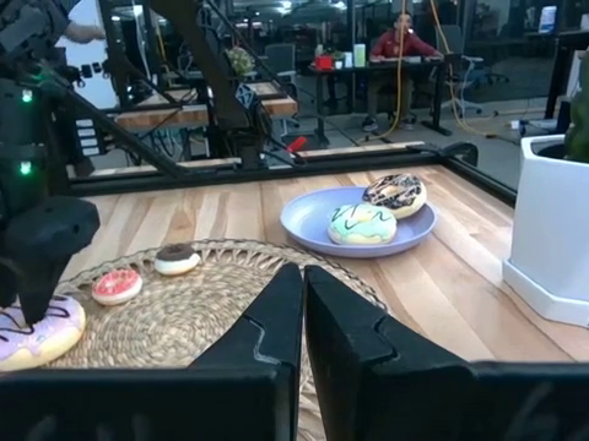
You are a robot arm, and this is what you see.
How wide is the tiny red donut at (118,287), for grasping purposes (centimeters)? Number only. Answer: 5
How wide does the white-green donut at (363,224) measure (centimeters)? Number only. Answer: 8
How far does the camera sit from the white-green donut at (363,224) (centimeters)? Number only. Answer: 47
